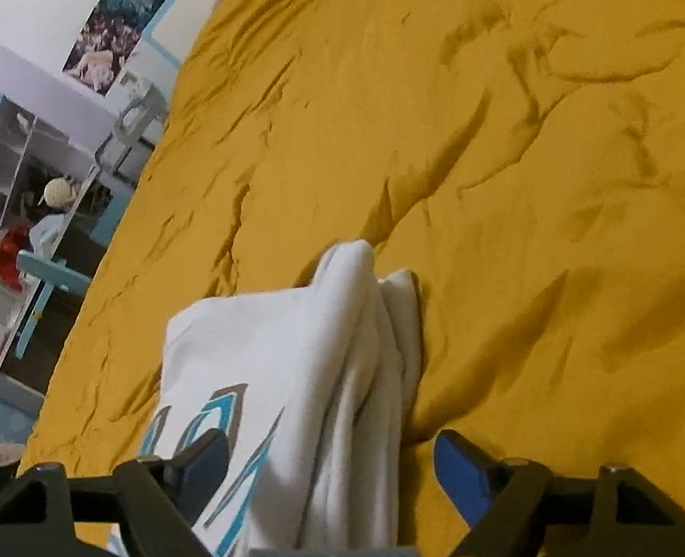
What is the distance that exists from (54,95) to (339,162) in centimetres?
234.6

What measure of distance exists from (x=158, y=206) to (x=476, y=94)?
980 mm

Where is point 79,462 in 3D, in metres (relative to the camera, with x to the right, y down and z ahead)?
(-0.376, 0.252, 0.544)

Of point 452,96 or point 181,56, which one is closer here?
point 452,96

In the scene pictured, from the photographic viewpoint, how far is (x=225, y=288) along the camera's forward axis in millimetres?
440

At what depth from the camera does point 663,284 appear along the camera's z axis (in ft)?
0.382

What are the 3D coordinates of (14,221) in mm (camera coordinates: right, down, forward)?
(-2231, -456, 2582)

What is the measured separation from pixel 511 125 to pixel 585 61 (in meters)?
0.060

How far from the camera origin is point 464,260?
0.663 feet

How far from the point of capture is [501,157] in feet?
0.723

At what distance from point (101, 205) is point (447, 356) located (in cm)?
230.9

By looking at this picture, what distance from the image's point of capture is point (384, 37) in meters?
0.515

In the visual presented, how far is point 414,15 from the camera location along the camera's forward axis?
47.9 centimetres

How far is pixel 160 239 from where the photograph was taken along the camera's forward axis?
0.890m

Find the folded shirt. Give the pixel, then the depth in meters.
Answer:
(339, 357), 0.170 meters

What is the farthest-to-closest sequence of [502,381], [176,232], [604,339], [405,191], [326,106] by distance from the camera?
1. [176,232]
2. [326,106]
3. [405,191]
4. [502,381]
5. [604,339]

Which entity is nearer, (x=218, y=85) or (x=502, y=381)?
(x=502, y=381)

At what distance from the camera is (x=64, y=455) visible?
2.019ft
